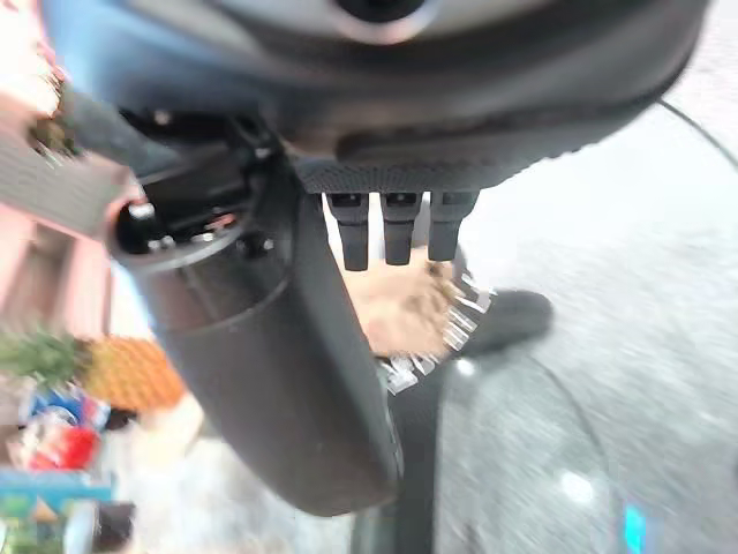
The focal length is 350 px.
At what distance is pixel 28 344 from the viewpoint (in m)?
0.421

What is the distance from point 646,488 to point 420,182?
1.733ft

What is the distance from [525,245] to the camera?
620 mm

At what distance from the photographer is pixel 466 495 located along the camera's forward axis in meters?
0.532

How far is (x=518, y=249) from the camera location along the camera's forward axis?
62.5 cm

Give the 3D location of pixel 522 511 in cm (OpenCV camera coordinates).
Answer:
(21.5, 31.2, 47.8)

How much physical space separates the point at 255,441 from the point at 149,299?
1.69 inches

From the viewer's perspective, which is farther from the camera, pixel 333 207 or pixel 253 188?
pixel 333 207

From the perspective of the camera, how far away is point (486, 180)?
0.245 ft

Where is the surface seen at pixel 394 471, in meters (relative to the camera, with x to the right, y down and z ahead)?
(0.009, 0.061, 0.114)

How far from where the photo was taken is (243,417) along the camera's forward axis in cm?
7.7

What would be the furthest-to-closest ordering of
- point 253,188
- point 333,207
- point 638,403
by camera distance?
point 638,403, point 333,207, point 253,188

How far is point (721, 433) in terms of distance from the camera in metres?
0.382

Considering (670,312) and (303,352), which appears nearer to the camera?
(303,352)

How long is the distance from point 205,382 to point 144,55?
0.055 metres

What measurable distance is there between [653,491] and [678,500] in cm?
2.4

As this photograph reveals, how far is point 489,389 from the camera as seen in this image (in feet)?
1.861

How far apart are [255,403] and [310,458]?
2.5cm

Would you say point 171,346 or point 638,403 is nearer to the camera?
point 171,346

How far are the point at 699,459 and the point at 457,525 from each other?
323 mm

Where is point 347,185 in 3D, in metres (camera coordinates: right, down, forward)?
(-0.004, -0.023, 0.081)

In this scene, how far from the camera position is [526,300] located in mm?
535

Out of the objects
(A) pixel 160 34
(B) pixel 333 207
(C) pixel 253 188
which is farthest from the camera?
(B) pixel 333 207
